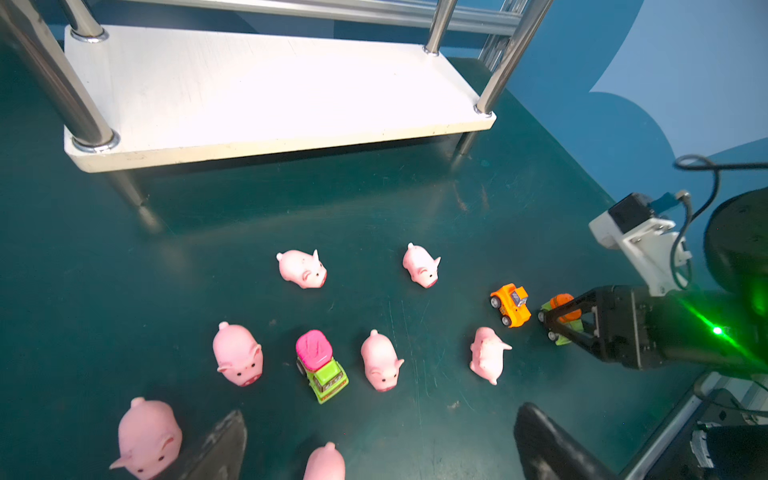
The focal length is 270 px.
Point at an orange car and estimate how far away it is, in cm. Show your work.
Location: (510, 297)
Endpoints: (501, 312), (527, 296)
Size in pixels = sqrt((527 - 501)**2 + (312 - 296)**2) = 31 px
Physical size ~ 3.3 cm
Depth = focal length * physical size / size in pixels = 270 * 3.3 / 31 = 28.7 cm
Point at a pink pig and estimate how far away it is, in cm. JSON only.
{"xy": [148, 431], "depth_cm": 17.8}
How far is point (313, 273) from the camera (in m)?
0.26
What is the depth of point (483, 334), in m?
0.28
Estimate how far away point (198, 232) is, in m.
0.28
